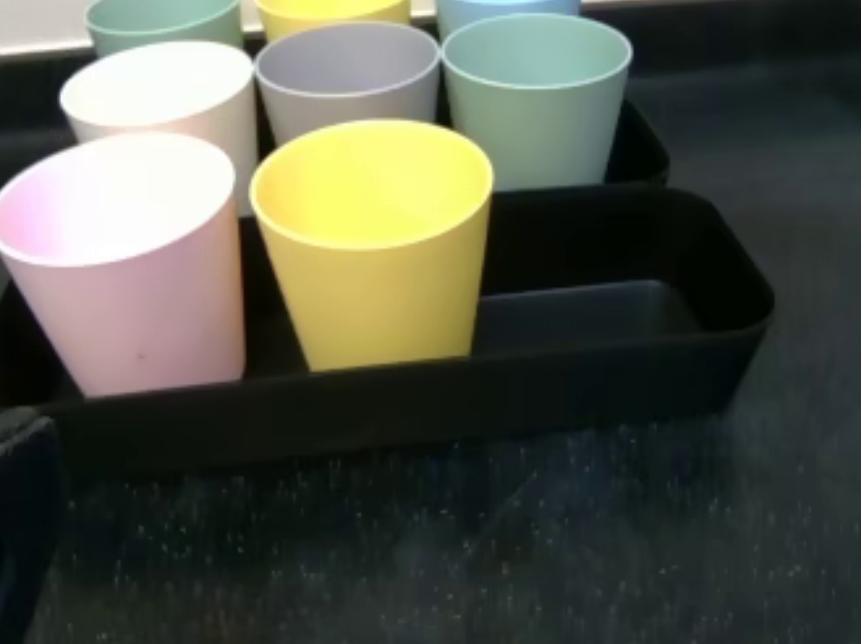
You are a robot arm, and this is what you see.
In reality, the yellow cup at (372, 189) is 6.2 cm wide.
